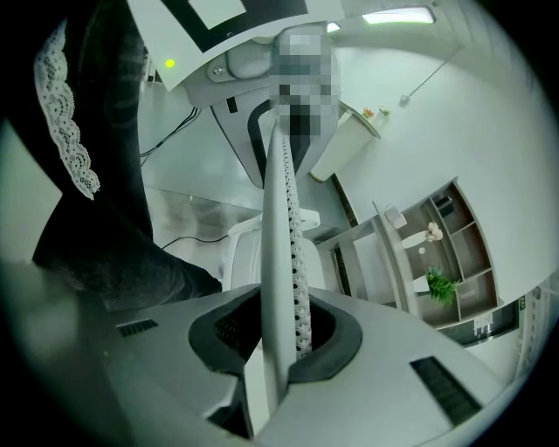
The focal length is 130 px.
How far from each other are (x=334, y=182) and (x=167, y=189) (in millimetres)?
1650

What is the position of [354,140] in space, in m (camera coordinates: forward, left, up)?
(1.002, -0.682, 0.728)

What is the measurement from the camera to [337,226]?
1.172m

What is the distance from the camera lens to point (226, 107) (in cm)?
7.6

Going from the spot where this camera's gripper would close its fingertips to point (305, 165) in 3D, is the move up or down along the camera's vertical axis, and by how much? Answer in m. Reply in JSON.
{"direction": "up", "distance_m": 0.108}

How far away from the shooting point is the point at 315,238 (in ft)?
4.262

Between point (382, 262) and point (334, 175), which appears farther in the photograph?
point (334, 175)

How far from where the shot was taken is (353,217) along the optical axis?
126.6 cm

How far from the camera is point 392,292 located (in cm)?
75.8

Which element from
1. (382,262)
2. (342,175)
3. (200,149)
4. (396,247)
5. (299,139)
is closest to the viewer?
(299,139)

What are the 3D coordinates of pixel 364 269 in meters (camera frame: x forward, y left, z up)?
(0.987, -0.737, -0.425)

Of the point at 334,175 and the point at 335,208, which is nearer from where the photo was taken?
the point at 335,208

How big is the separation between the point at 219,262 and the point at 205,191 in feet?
1.445

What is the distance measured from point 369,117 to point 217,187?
67.96 inches

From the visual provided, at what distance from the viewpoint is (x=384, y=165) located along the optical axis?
1018 millimetres

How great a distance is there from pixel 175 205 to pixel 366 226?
49.03 inches

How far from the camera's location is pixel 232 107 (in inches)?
3.03

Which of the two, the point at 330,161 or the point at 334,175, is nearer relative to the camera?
the point at 330,161

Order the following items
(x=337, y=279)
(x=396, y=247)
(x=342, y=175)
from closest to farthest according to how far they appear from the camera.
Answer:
(x=396, y=247)
(x=337, y=279)
(x=342, y=175)

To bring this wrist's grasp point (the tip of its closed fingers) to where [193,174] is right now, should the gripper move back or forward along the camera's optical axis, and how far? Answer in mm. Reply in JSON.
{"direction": "forward", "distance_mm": 568}

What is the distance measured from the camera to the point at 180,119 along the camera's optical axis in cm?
83.3

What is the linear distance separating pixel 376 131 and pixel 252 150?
130.9 centimetres

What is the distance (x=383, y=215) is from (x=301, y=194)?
661 millimetres

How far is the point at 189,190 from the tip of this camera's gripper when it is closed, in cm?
73.3

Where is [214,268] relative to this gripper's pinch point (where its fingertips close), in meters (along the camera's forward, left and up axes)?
(0.634, 0.396, -0.245)

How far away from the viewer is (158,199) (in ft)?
1.924

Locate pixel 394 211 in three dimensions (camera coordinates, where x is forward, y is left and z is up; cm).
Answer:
(69.9, -74.9, 5.7)
